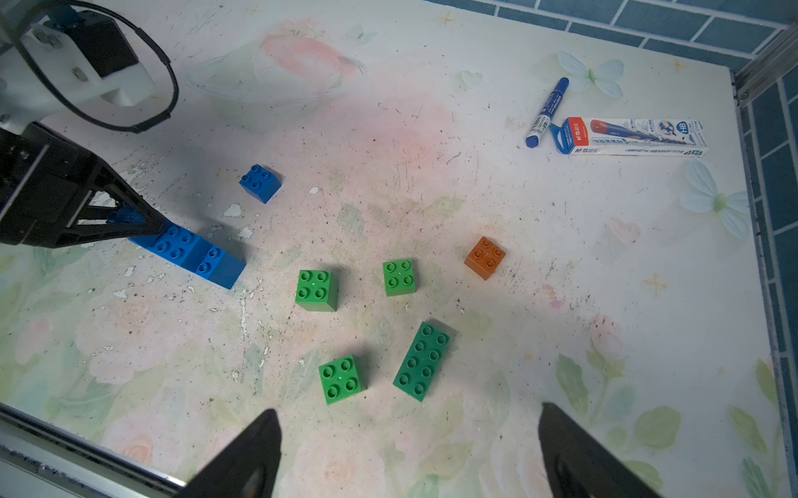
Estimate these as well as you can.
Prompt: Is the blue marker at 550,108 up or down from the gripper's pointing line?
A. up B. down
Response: A

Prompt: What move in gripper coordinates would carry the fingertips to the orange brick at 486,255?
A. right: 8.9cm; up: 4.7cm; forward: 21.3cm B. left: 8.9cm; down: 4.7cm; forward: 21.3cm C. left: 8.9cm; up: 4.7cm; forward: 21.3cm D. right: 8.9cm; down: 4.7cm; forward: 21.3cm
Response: D

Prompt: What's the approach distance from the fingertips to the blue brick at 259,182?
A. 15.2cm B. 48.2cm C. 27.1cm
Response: C

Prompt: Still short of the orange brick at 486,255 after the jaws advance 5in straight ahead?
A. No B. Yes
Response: B

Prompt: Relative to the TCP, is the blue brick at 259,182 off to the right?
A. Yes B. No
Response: B

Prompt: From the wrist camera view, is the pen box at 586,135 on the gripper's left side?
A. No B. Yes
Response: A

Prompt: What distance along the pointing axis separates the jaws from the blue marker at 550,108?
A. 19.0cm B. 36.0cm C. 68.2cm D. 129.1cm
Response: B

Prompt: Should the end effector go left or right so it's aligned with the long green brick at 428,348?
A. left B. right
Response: B

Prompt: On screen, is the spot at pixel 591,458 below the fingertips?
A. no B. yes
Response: B

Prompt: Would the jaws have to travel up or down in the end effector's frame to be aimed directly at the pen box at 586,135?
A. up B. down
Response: A

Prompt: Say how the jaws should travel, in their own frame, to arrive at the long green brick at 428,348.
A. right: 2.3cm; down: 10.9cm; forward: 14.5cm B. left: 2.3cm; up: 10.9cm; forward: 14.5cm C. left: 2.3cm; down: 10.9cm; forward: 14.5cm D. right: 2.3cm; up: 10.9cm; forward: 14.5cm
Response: A

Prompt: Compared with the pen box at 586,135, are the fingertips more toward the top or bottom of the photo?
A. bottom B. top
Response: A

